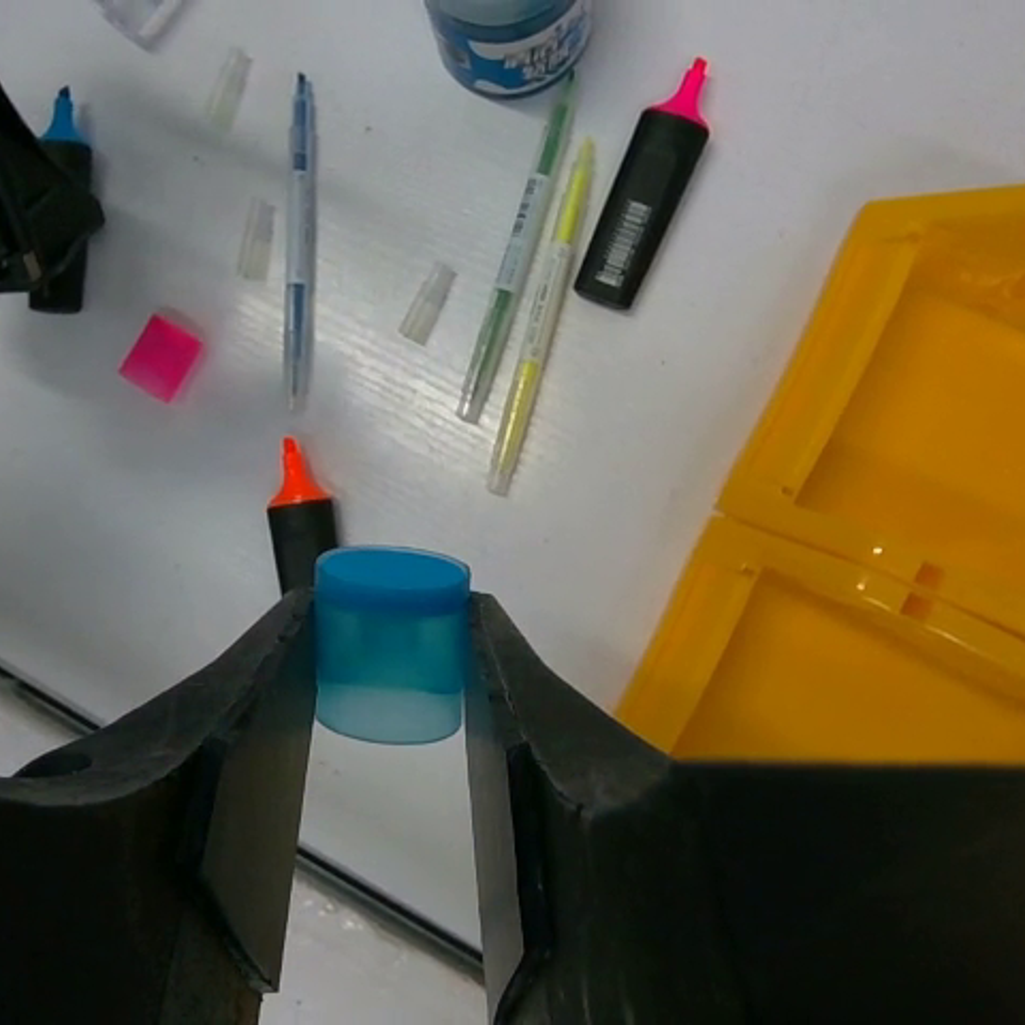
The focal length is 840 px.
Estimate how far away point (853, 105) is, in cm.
31.7
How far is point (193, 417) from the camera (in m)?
0.362
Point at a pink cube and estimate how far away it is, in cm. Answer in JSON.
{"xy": [161, 355], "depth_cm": 35.9}
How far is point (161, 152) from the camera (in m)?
0.370
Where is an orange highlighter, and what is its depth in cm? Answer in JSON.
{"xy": [297, 524], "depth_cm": 33.5}
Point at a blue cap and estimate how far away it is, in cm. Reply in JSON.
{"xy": [391, 645], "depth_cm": 13.4}
